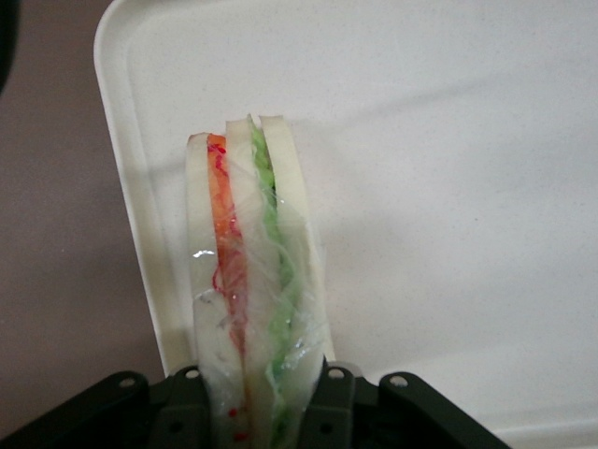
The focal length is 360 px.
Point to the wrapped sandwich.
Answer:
[250, 281]

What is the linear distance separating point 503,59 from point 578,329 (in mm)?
146

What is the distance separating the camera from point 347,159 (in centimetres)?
18.6

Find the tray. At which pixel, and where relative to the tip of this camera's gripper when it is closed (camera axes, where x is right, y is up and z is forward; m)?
[448, 187], offset (0.088, 0.074, 0.023)

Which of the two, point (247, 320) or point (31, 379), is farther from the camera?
point (31, 379)

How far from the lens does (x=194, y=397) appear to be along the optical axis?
106 mm

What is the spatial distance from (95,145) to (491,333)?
23.7 centimetres

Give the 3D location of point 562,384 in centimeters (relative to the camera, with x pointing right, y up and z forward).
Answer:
(14.3, -8.5, 19.7)

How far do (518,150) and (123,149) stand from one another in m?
0.20

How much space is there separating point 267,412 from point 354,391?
0.089ft

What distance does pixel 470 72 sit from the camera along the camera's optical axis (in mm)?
178

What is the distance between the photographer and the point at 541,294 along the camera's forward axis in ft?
0.63

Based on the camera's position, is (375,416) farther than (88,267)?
No

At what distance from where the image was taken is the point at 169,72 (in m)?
0.18

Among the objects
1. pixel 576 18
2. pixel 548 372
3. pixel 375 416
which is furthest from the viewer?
pixel 548 372

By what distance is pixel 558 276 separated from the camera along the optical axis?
189mm

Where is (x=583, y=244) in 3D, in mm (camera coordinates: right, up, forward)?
(146, -8, 186)

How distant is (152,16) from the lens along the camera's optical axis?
7.11 inches

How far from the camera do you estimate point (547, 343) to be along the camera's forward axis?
19.4 centimetres
